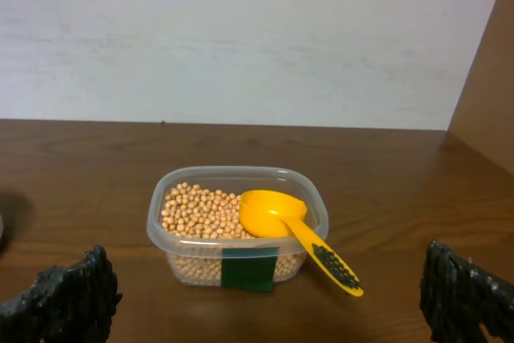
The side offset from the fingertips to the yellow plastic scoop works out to 0.008 m right.
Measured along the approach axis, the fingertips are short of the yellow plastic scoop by 0.174 m.
